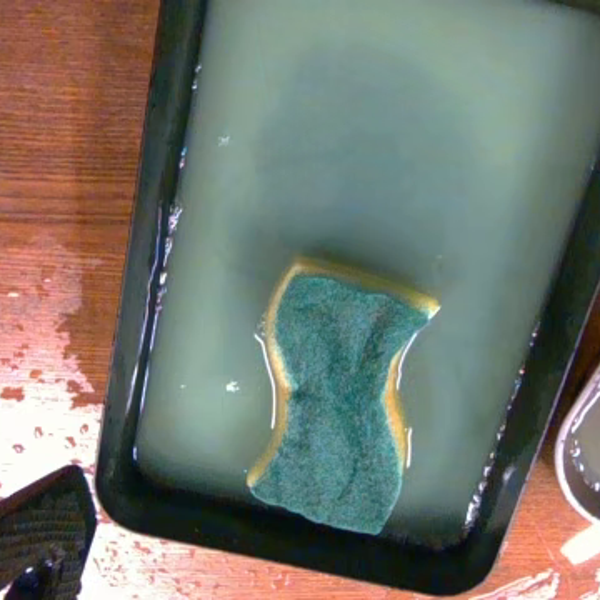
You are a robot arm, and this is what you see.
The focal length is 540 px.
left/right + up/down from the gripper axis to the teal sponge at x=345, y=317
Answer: It's 0.7 centimeters left and 3.7 centimeters down.
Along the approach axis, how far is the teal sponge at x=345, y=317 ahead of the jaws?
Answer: Still 13.7 centimeters.
